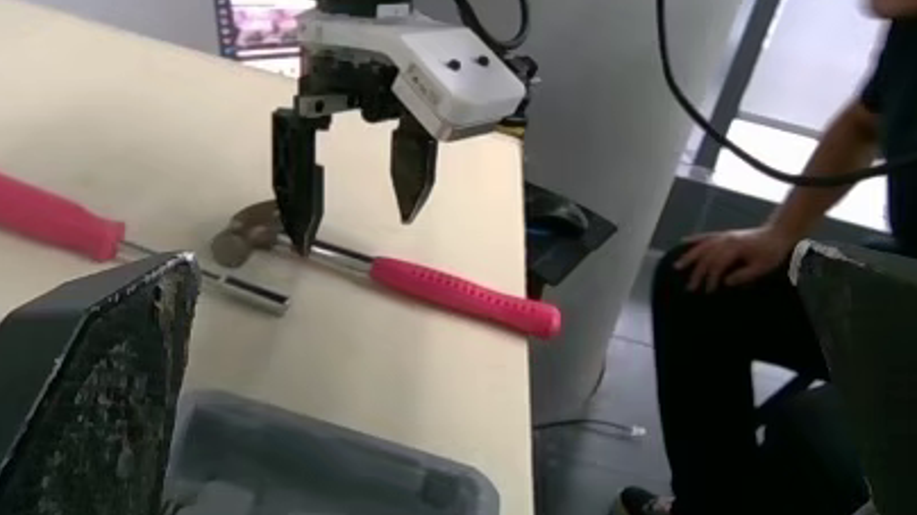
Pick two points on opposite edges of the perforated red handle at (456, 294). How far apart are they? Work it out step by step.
Real size ≈ 9.9 cm
Opposite edges: (370, 268), (559, 326)
Size in pixels = √((559 − 370)² + (326 − 268)²) = 198 px
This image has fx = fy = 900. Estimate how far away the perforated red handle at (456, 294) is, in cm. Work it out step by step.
Depth = focal length × real size / size in pixels = 900 × 9.9 / 198 = 45.0 cm
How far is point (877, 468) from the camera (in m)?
0.089
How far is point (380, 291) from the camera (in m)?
0.457
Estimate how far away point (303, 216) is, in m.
0.456
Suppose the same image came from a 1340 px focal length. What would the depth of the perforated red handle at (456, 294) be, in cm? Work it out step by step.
Depth = focal length × real size / size in pixels = 1340 × 9.9 / 198 = 67.0 cm
